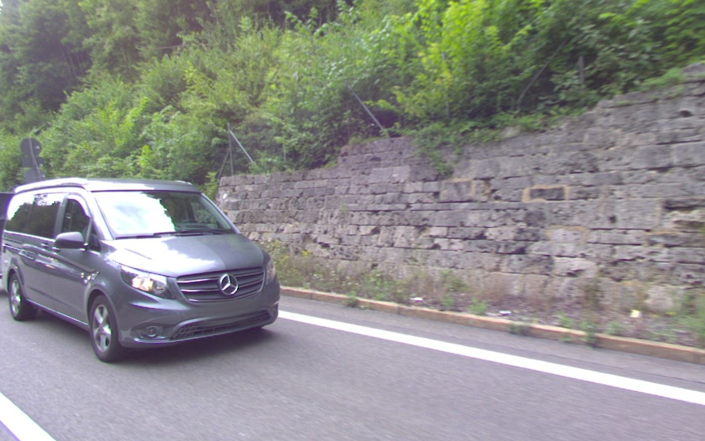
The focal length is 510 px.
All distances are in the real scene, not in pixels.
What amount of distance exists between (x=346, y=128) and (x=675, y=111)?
6405mm

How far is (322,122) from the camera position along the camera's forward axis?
11.1m

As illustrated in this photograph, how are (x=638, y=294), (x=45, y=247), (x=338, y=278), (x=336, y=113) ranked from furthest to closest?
(x=336, y=113), (x=338, y=278), (x=45, y=247), (x=638, y=294)

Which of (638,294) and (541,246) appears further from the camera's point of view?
(541,246)

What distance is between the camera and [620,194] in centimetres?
631

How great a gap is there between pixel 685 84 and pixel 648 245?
201 cm

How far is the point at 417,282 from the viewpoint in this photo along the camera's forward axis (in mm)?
8066

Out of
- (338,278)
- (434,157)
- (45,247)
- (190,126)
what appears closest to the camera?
(45,247)

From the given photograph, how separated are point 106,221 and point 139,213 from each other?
0.70 metres

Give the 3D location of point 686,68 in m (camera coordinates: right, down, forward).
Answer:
(4.28, -1.89, 6.27)

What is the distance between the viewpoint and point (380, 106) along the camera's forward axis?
31.3 ft

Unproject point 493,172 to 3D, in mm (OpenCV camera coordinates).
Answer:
(2156, -712, 7694)

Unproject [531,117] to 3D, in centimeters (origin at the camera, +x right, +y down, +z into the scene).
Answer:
(295, -165, 822)

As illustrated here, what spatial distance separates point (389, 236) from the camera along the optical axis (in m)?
8.84

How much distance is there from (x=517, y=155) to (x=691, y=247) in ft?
8.58

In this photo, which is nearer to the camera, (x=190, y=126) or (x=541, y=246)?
(x=541, y=246)

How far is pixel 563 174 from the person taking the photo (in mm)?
6945

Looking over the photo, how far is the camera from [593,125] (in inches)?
267

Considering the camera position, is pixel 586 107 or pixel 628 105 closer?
pixel 628 105

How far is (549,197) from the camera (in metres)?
7.06

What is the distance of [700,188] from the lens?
5.73m

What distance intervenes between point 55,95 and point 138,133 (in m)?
51.9

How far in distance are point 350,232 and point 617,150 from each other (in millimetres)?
4760
